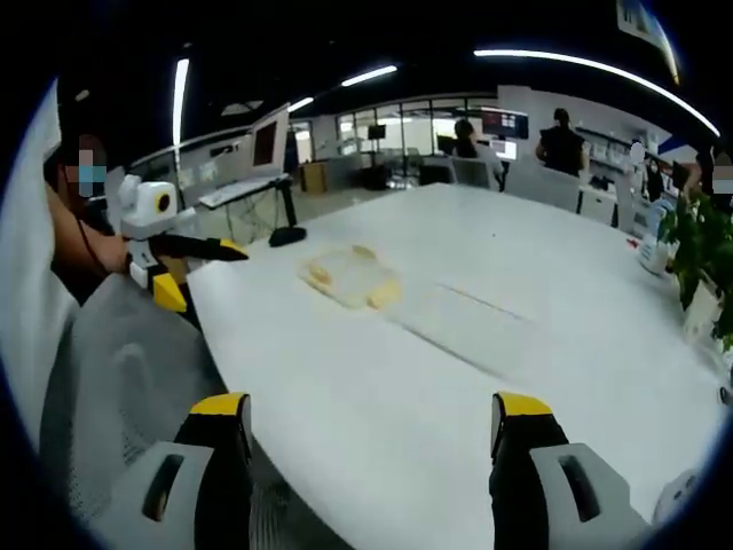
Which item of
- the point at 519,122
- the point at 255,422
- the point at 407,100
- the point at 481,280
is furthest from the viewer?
the point at 407,100

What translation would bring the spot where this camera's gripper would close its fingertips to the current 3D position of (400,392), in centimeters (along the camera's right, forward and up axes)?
(1.8, 8.9, -5.2)

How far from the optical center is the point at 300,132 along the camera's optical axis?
4.89m

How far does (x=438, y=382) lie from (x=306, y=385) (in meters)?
0.14

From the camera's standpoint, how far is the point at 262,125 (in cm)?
70.5

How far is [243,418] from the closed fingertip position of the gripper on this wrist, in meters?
0.08

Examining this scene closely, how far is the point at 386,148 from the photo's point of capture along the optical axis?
4.93 meters

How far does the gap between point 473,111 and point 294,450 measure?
6.05m

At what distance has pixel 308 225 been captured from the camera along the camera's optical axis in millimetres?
695

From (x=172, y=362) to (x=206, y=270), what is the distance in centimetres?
32.8

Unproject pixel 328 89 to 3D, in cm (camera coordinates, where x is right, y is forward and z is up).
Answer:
(-99.0, 436.0, 454.3)

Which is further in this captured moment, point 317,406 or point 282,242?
point 282,242

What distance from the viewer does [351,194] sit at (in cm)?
446.5

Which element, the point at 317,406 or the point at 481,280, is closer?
the point at 317,406

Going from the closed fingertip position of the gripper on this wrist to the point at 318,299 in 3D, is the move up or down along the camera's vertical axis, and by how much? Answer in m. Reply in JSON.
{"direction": "up", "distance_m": 0.028}

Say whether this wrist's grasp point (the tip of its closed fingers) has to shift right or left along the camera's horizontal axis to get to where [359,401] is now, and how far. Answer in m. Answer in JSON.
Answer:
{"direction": "left", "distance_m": 0.022}

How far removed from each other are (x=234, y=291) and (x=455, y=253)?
43.0 cm

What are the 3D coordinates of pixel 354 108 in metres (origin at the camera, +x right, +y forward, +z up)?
(-0.385, 4.907, 4.314)

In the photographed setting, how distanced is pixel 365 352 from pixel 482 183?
2126 mm

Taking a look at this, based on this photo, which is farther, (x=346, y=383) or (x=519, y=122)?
(x=519, y=122)

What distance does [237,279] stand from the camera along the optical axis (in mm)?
444

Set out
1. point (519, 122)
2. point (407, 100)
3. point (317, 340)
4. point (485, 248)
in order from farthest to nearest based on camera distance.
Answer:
point (407, 100) > point (519, 122) > point (485, 248) > point (317, 340)

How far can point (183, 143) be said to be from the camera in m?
3.64

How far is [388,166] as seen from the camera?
16.107ft

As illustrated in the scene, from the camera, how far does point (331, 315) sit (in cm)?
32.6

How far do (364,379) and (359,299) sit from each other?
0.14 meters

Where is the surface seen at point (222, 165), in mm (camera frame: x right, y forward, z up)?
(-3375, 4352, 2667)
